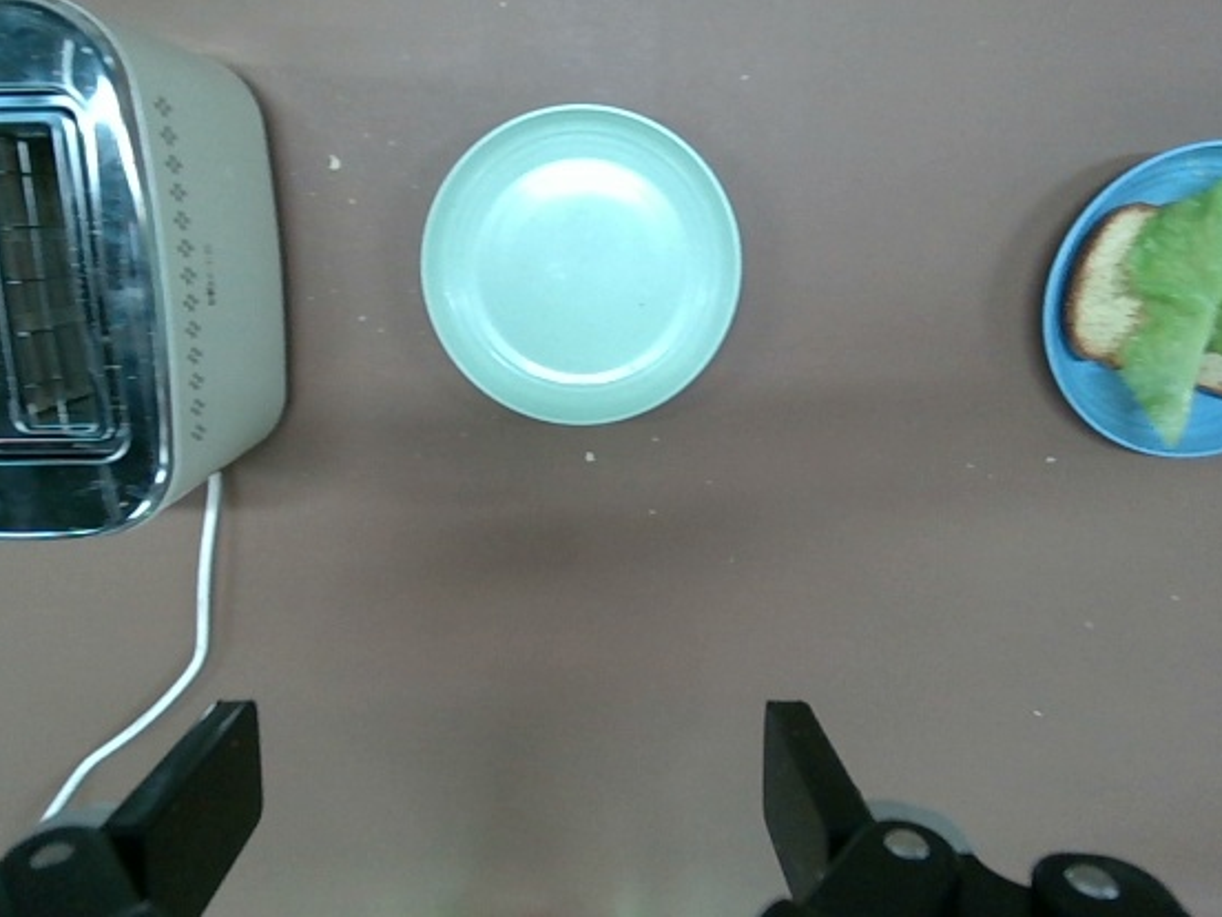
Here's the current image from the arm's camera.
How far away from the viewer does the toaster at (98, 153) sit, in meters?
Approx. 0.370 meters
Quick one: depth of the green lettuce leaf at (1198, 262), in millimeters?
Approx. 507 millimeters
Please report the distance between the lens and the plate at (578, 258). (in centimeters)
Approx. 55.0 centimeters
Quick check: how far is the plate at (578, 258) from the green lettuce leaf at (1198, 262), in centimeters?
Approx. 37.2 centimeters
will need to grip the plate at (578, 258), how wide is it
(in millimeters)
Approx. 199 millimeters
